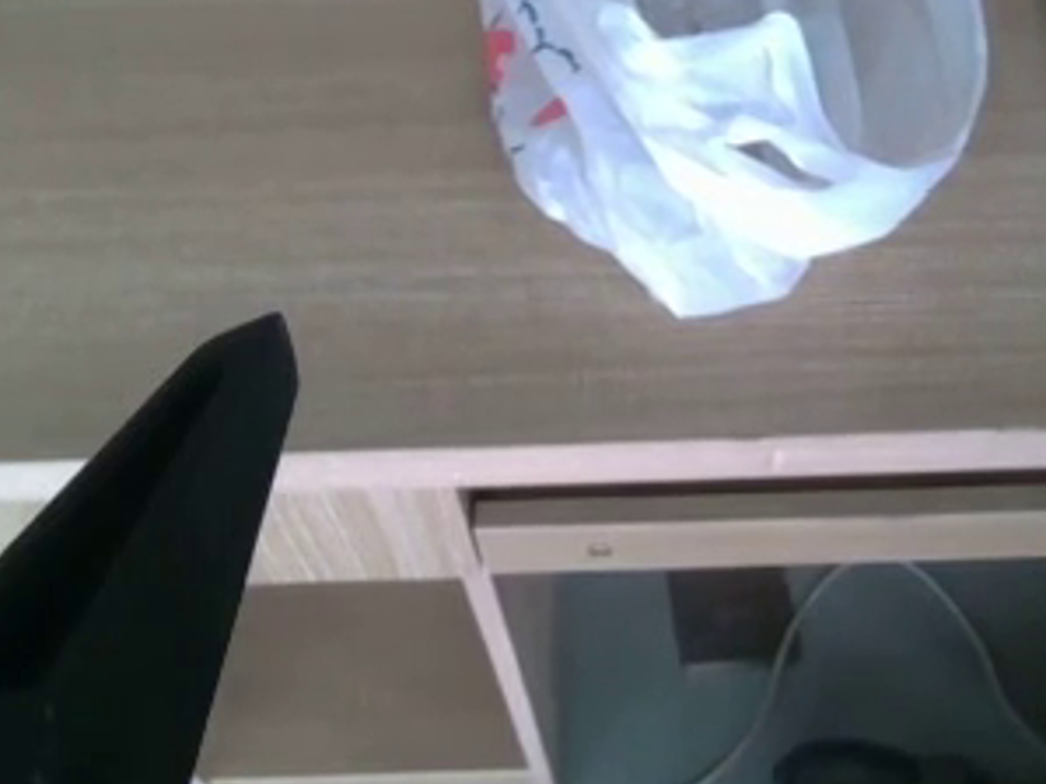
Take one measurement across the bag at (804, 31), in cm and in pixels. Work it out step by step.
True span ≈ 20.6 cm
Endpoints: (488, 31), (984, 31)
Span in the image = 984 - 488 = 496 px
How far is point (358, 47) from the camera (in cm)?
52.3
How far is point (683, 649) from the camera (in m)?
1.085
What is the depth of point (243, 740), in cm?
94.2
